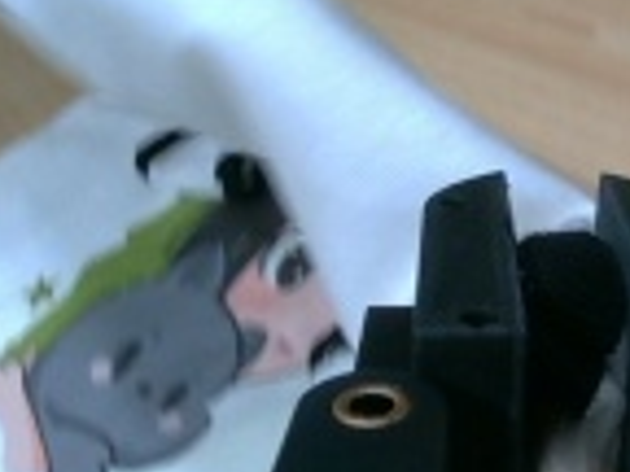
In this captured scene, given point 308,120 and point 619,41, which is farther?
point 619,41

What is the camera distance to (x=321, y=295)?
10.16 inches

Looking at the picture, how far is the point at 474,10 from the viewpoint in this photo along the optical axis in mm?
320

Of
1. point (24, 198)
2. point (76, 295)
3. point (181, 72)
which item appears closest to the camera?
point (181, 72)

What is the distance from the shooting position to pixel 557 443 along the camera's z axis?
8.9cm

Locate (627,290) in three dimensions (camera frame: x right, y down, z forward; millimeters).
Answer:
(30, 5, 88)

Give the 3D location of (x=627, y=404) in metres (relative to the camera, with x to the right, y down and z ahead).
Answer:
(0.028, 0.015, 0.084)

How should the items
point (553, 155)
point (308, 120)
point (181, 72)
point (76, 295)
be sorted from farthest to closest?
point (76, 295), point (553, 155), point (181, 72), point (308, 120)

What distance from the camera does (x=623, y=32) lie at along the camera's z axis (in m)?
0.28

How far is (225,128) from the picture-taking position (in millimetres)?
166

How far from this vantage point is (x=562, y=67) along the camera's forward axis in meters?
0.28

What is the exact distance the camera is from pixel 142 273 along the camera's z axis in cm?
29.9

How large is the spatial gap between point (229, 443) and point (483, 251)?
0.17m

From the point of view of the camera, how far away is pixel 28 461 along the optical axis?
0.27 metres

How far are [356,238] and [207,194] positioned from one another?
0.636ft

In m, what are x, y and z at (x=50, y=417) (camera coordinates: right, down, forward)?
(-0.071, 0.049, 0.277)

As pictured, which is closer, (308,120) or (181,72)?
(308,120)

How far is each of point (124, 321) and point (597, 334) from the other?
0.714ft

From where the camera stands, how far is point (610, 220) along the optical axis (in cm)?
9.6

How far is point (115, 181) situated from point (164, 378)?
9.5 cm

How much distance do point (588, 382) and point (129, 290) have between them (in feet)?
0.73
